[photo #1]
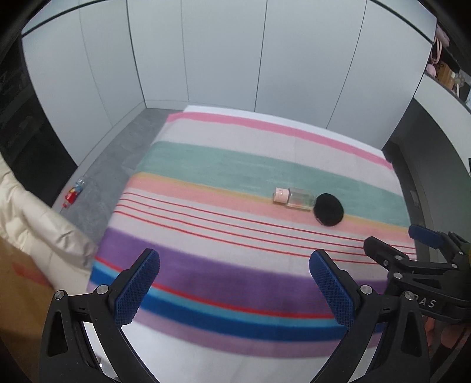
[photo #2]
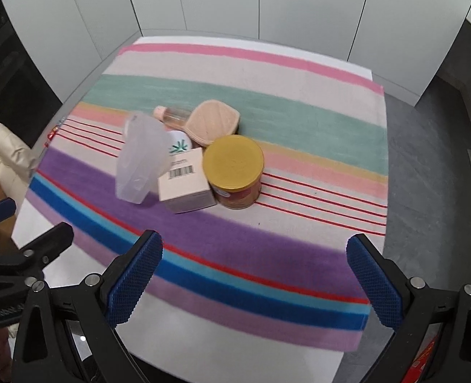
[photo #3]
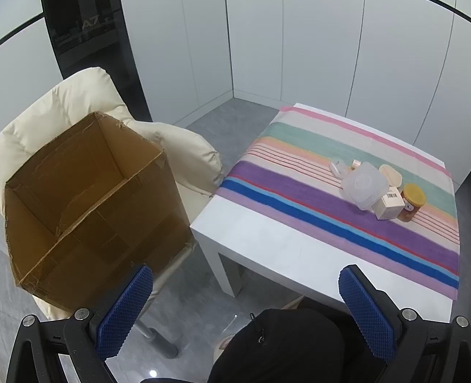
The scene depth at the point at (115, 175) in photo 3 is 53.9 cm.
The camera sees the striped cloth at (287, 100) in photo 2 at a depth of 30.5 cm.
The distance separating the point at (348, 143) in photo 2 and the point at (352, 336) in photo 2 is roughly 24.4 cm.
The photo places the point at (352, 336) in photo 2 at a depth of 18.2 cm.
